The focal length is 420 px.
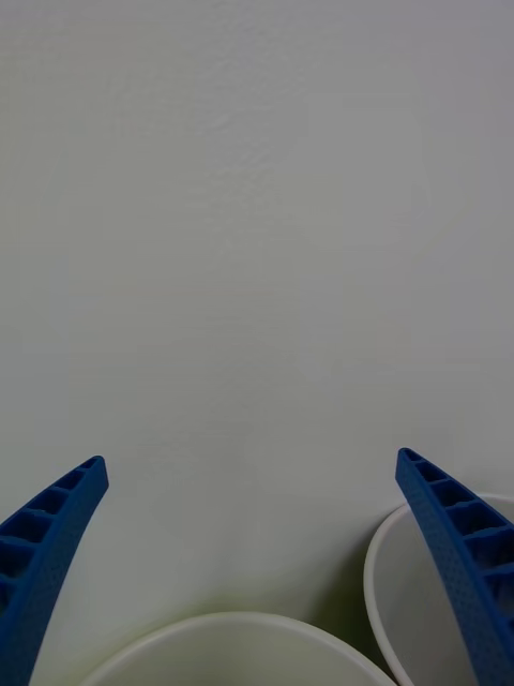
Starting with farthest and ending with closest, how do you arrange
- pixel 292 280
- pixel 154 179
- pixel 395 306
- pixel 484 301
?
pixel 484 301 → pixel 395 306 → pixel 292 280 → pixel 154 179

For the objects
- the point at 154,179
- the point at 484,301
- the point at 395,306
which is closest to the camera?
the point at 154,179

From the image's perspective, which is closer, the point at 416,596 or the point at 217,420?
the point at 217,420

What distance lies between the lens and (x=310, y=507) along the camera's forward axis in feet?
0.935

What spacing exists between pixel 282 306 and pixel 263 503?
0.126 meters

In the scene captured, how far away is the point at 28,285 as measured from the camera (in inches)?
6.64

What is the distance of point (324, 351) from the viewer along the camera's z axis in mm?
248

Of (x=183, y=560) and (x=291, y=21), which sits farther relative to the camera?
(x=183, y=560)

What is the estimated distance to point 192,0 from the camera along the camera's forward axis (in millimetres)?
177

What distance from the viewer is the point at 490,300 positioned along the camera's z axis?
0.310 meters

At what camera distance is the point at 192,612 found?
26.5 centimetres

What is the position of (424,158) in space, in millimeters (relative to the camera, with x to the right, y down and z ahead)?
(103, -113, 254)

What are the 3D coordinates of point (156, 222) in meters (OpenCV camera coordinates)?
(-0.044, -0.054, 0.186)

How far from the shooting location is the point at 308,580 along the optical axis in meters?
0.305

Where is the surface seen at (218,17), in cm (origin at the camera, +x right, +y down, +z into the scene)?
(-1.6, -14.4, 18.4)

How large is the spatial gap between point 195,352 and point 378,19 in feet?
0.652

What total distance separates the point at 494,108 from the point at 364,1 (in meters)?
0.114

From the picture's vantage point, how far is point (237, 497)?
25.2 centimetres

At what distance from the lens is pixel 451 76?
248mm

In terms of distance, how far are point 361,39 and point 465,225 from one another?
0.437ft

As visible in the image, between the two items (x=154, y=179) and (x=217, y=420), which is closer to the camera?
(x=154, y=179)

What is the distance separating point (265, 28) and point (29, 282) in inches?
6.18

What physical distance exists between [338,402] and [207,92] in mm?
185
